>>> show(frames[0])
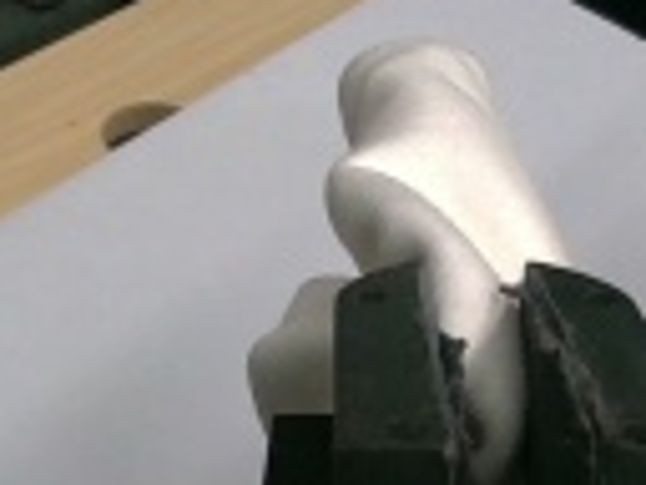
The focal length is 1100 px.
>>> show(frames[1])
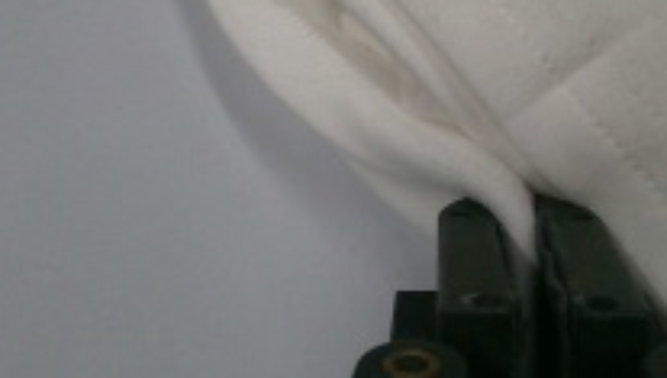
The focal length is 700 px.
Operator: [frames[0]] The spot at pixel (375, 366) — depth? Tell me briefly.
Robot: About 3.5 inches from the camera.
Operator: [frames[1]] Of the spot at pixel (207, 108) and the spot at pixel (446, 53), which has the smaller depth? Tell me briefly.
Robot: I'd say the spot at pixel (446, 53).
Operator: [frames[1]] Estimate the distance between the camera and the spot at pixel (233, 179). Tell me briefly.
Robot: Its depth is about 4.9 inches.
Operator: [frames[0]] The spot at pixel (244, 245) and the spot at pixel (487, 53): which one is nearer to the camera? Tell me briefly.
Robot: Closer: the spot at pixel (244, 245)
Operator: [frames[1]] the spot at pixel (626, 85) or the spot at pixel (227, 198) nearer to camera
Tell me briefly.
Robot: I'd say the spot at pixel (626, 85).
